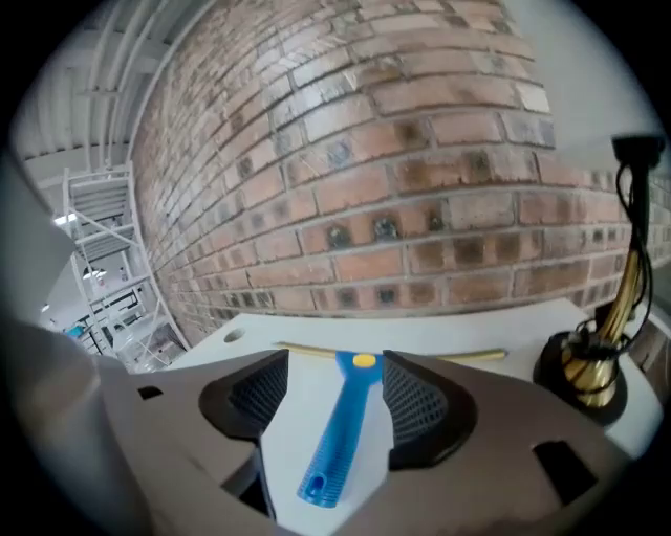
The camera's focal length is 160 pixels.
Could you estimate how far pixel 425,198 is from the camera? 0.205 m
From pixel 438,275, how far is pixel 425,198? 0.126 m
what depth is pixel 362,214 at 0.244 m
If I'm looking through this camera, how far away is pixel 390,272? 0.261 m
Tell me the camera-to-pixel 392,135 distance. 0.187 m
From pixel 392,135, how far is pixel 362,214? 0.131 m
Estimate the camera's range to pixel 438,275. 0.235 m
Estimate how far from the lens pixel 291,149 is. 0.240 m
